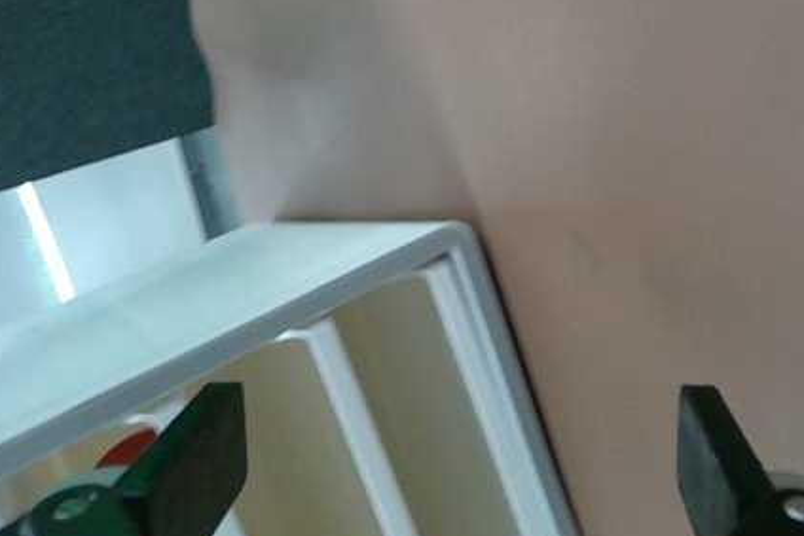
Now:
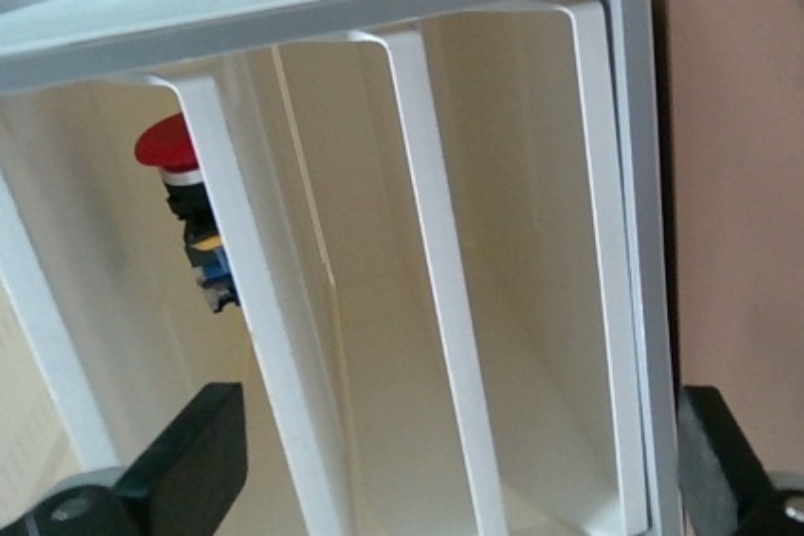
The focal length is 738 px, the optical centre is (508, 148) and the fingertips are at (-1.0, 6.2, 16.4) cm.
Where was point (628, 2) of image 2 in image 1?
[467, 255]
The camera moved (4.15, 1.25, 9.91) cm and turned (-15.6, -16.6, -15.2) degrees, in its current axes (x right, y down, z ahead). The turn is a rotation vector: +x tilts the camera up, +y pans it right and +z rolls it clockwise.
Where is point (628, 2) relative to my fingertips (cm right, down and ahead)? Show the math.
Match in image 1: (467, 255)
Lens distortion: small
Corrected for the turn = (467, 255) rotated by (15.6, 16.6, 15.2) degrees = (682, 68)
Parallax in y = 68 - 2 = 66 px
Pixels from centre = 68 - 148 = -80 px
Depth = (focal length * move down - pixels from centre * move ahead) / parallax = (738 * 1.25 - (-80) * 9.91) / 66 = (922.5 - (-792.8)) / 66 = 1715.3 / 66 = 26.0 cm
Right of the camera = (x - centre x) * depth / focal length = (628 - 508) * 26.0 / 738 = 4.2 cm
Down from the camera = (y - centre y) * depth / focal length = (2 - 148) * 26.0 / 738 = -5.1 cm
From the fingertips = (right, down, depth) - fingertips = (4.2, -5.1, 26.0) - (-1.0, 6.2, 16.4) = (5.2, -11.3, 9.6) cm
Between the fingers? no
